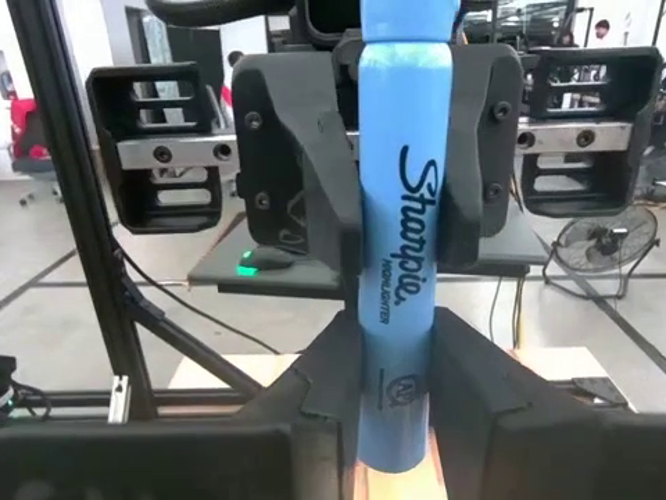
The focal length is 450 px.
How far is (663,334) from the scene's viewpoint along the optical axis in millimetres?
2270

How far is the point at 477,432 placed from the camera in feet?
0.228

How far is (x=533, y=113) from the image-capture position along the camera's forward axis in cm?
15.5

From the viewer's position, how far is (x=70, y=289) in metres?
2.893

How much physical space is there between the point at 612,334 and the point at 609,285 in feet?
1.947

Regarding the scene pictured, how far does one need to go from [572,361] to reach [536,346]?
1.587 meters

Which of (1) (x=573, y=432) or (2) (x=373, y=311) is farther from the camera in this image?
(2) (x=373, y=311)

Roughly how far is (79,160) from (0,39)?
18.399ft

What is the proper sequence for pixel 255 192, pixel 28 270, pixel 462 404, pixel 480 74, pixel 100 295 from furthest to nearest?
pixel 28 270, pixel 100 295, pixel 255 192, pixel 480 74, pixel 462 404

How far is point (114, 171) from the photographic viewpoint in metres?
0.151

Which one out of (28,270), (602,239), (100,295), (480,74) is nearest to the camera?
(480,74)

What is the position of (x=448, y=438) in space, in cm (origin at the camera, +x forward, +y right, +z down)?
(8.2, 2.1, 3.5)

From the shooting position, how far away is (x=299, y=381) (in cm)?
6.9

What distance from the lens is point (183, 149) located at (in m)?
0.152

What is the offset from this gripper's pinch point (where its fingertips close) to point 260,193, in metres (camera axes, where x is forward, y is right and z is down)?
(0.033, -0.037, -0.037)

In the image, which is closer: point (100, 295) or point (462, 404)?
point (462, 404)

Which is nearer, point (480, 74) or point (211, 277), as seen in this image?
point (480, 74)

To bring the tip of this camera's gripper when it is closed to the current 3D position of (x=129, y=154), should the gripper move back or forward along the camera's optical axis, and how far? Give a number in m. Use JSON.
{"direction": "forward", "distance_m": 0.041}

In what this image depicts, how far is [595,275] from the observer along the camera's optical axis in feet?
9.309

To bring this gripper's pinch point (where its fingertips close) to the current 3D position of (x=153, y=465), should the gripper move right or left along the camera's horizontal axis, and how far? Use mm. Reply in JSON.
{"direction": "left", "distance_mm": 28}

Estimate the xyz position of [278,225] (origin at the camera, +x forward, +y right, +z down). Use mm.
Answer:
(147, -18, -8)

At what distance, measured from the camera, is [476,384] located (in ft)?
0.229

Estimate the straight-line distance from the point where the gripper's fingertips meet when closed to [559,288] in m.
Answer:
3.012

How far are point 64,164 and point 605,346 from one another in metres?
2.439

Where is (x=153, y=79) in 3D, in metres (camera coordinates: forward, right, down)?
(0.144, -0.057, -0.054)

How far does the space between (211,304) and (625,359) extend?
222.6 cm

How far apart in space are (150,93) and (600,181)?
0.164 m
